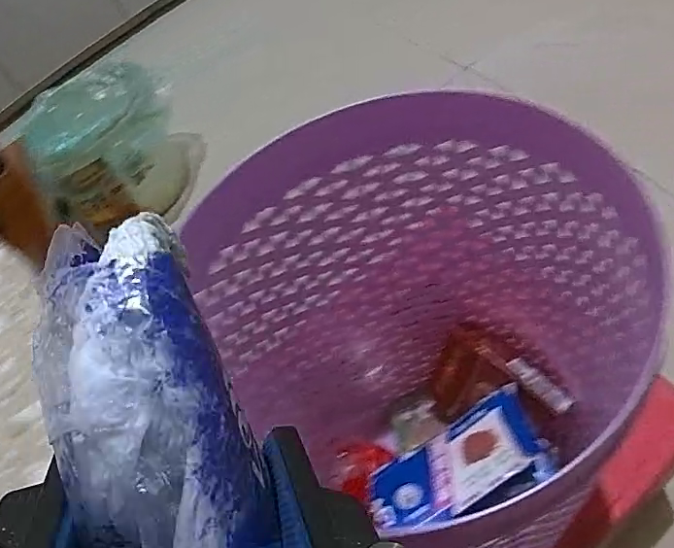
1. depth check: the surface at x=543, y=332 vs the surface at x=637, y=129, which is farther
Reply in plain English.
the surface at x=637, y=129
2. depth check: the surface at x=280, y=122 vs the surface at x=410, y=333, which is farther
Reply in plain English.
the surface at x=280, y=122
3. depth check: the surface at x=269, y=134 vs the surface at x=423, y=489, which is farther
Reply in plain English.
the surface at x=269, y=134
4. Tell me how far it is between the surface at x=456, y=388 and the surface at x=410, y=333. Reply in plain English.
Roughly 0.048m.
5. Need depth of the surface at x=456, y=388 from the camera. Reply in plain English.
I'd estimate 0.387m.
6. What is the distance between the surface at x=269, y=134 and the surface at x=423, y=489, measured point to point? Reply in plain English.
Roughly 0.805m in a straight line.
